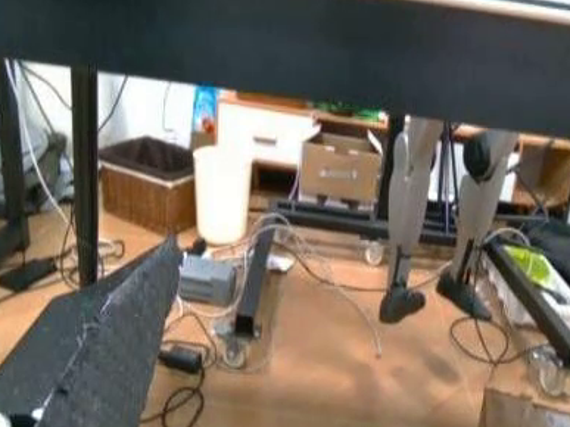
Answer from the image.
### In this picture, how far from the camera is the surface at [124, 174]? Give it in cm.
Roughly 207.0 cm

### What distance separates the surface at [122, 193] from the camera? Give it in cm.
Roughly 210.0 cm

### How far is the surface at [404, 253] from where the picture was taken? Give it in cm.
Roughly 122.3 cm

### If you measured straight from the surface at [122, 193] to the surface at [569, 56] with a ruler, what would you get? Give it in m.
Roughly 2.060 m

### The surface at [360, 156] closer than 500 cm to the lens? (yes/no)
Yes

